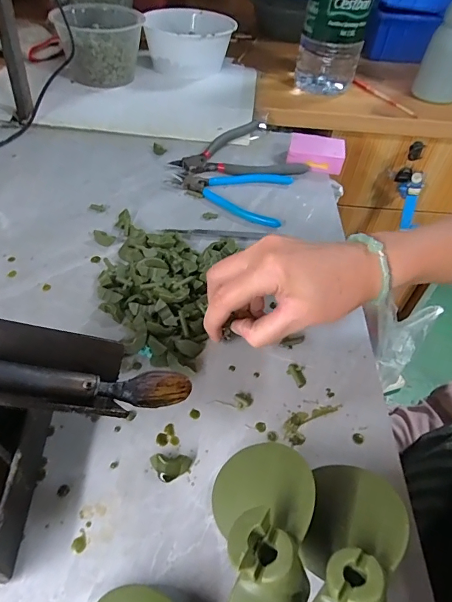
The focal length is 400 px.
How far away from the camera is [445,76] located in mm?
705

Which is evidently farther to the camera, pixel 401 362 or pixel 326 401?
pixel 401 362

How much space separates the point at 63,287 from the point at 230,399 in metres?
0.192

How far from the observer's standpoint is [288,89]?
2.371 feet

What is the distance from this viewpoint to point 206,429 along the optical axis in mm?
289

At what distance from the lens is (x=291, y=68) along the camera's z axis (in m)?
0.794

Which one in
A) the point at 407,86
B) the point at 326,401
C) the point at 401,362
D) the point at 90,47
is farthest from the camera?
the point at 401,362

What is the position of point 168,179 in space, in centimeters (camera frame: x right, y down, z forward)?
(-7.4, -15.6, 50.5)

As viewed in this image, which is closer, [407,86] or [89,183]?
[89,183]

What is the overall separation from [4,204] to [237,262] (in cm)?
31.1

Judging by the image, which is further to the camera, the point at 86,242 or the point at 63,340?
the point at 86,242

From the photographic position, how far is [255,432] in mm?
291

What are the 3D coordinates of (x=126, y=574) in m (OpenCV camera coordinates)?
(-0.057, 0.155, 0.227)

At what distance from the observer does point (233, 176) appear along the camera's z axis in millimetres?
507

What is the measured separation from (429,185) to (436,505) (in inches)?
23.84

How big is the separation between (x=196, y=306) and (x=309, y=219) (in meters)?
0.194

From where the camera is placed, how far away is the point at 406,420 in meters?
0.444

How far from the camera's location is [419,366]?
120.1cm

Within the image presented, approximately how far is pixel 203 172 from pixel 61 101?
0.294 metres

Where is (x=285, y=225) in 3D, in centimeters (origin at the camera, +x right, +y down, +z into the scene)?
(6.6, -8.6, 45.6)

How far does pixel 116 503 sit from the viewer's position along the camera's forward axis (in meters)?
0.252

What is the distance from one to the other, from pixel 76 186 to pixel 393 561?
1.564 feet

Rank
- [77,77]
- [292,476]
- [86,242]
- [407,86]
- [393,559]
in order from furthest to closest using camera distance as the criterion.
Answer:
1. [407,86]
2. [77,77]
3. [86,242]
4. [292,476]
5. [393,559]
